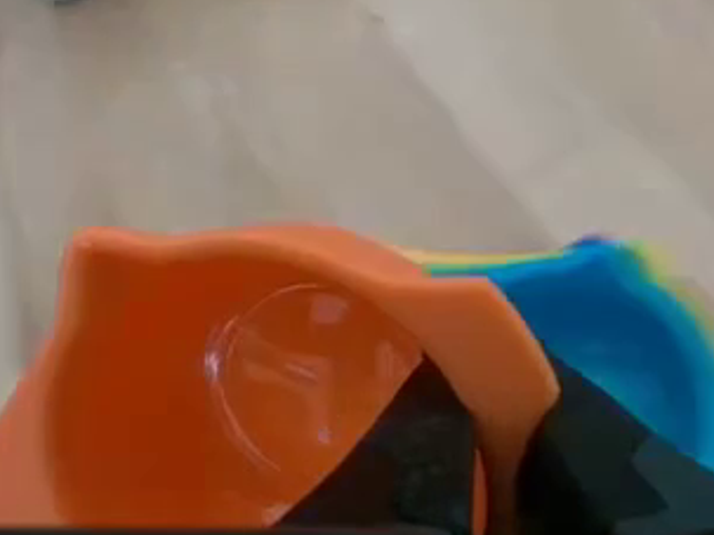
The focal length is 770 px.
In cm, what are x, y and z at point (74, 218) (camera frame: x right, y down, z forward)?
(-12.3, -2.2, 33.7)

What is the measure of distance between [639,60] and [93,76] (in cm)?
26.2

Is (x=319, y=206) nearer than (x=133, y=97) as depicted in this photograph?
Yes

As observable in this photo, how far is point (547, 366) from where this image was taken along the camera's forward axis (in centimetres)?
8.4

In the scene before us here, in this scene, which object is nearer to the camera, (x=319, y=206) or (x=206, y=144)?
(x=319, y=206)

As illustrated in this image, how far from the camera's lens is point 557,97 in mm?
283

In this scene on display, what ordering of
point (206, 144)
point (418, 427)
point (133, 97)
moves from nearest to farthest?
point (418, 427) < point (206, 144) < point (133, 97)

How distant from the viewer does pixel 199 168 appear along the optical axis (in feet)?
1.071

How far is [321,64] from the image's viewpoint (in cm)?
33.5

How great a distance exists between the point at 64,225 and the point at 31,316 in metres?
0.044

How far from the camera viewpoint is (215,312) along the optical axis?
114mm

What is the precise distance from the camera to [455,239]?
0.875 feet

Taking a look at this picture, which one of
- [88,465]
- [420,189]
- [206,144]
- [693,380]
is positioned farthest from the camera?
[206,144]

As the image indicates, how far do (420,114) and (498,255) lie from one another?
7.5 cm

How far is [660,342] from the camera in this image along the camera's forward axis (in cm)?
16.0

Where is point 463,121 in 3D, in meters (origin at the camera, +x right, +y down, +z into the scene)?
(0.041, -0.057, 0.293)

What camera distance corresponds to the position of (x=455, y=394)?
0.276 ft

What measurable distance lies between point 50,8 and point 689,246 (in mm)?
367

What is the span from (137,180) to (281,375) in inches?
9.51

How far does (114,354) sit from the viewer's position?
0.358ft

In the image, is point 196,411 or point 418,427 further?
point 196,411

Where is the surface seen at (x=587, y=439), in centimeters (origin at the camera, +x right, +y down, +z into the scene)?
(2.2, 1.7, 7.3)

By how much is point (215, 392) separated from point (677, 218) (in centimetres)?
18.1
